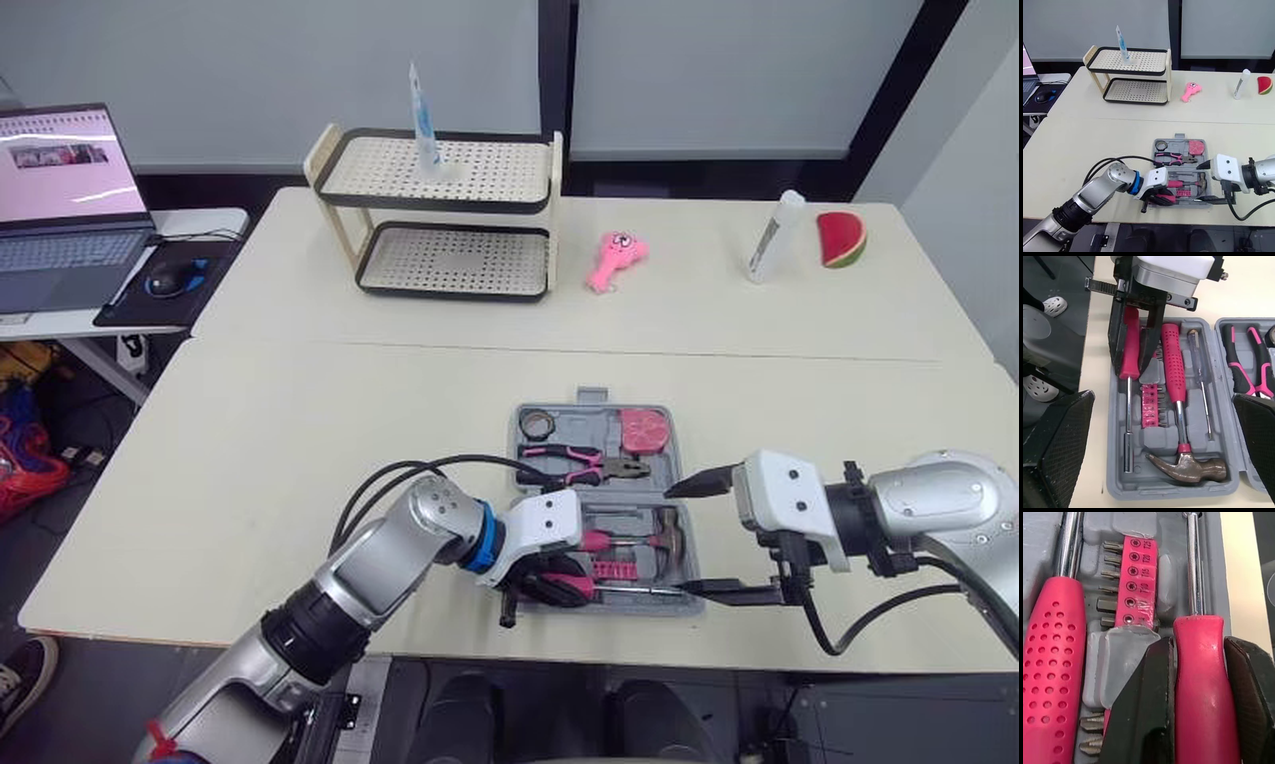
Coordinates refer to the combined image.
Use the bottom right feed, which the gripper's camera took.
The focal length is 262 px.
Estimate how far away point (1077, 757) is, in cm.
8.9
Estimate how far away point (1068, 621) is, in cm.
9.8
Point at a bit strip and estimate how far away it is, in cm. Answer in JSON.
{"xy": [1137, 579], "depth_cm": 11.3}
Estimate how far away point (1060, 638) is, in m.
0.094
